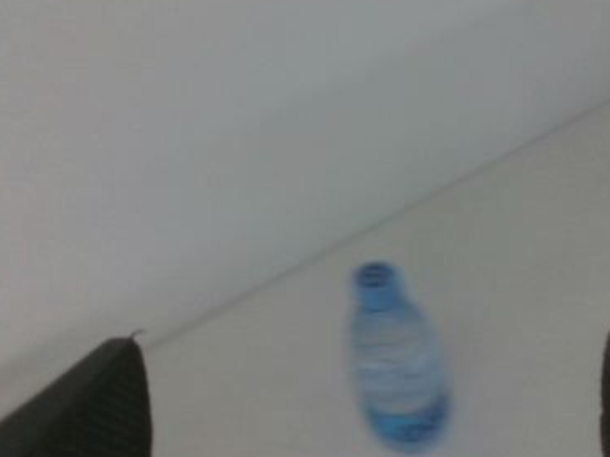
For my lab report, what is the width of the bottle? A rough figure will do.
6 centimetres.

Please estimate how far the blue cap @ (375, 278) lies from the bottle @ (397, 357). A rough figure will do.
6 centimetres.

Can I get the width of the blue cap? A rough figure will do.
3 centimetres.

Find the distance between the bottle and the camera. A rough figure will do.
49 centimetres.

